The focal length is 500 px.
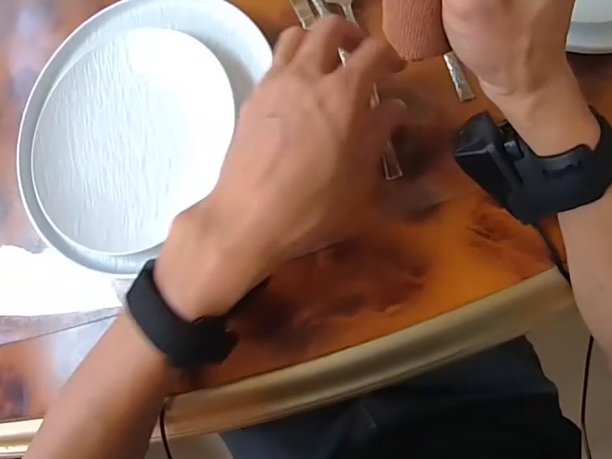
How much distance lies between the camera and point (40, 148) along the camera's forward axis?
0.356 meters

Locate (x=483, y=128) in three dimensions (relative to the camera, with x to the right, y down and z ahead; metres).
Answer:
(0.098, -0.054, 0.259)

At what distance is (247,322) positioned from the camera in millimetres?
338

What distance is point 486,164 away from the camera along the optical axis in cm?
26.0

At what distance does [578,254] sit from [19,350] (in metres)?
0.427

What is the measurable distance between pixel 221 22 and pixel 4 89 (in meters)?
0.241

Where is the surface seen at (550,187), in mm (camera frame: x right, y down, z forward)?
(124, -18, 230)

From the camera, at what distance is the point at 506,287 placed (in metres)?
0.314

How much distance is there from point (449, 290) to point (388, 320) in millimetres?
45

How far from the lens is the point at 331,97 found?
9.32 inches

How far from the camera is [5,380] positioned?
370 millimetres

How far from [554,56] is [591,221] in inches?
4.24

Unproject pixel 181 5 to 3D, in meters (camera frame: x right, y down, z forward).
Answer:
(-0.101, -0.179, 0.364)

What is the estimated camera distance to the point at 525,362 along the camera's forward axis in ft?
1.760

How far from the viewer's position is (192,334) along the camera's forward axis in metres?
0.239

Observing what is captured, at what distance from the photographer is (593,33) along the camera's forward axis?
11.36 inches
